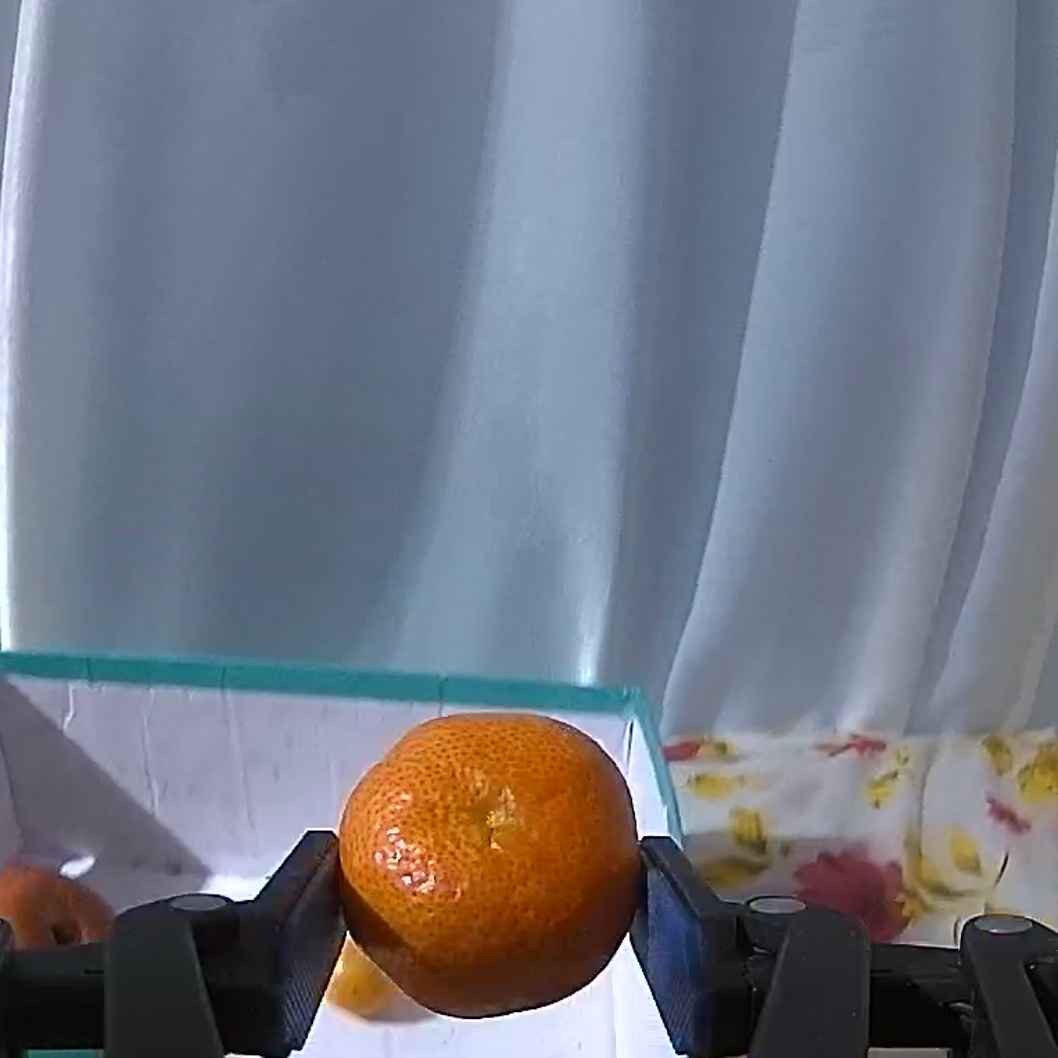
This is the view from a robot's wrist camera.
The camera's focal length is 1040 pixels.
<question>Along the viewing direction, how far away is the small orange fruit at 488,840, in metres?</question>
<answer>It's roughly 0.121 m from the lens.</answer>
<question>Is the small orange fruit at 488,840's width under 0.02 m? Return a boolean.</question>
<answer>false</answer>
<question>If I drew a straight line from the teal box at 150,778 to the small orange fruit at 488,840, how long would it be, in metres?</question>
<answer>Estimated: 0.344 m.</answer>
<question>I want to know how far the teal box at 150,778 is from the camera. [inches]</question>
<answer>I'd say 16.9 in.</answer>
